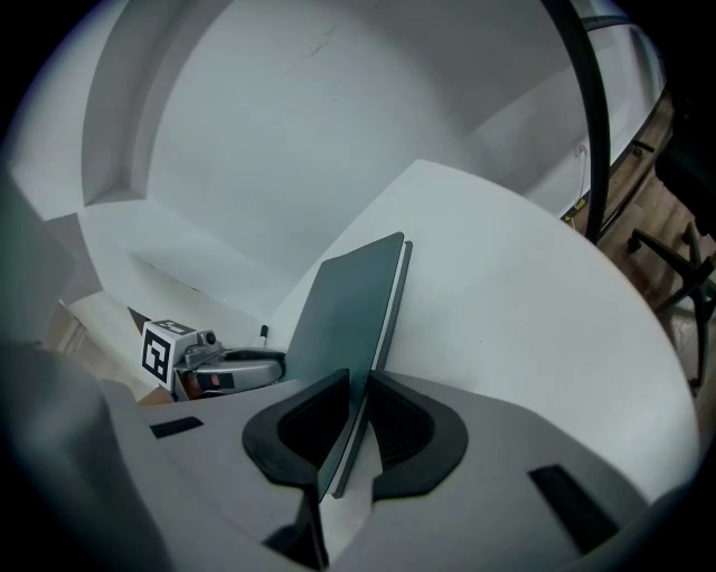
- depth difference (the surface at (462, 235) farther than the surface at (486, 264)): 20 millimetres
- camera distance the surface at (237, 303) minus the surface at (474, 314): 311 millimetres
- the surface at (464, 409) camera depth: 55 millimetres
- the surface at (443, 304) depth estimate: 98 millimetres
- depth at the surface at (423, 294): 112 millimetres
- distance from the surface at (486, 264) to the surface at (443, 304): 35 millimetres
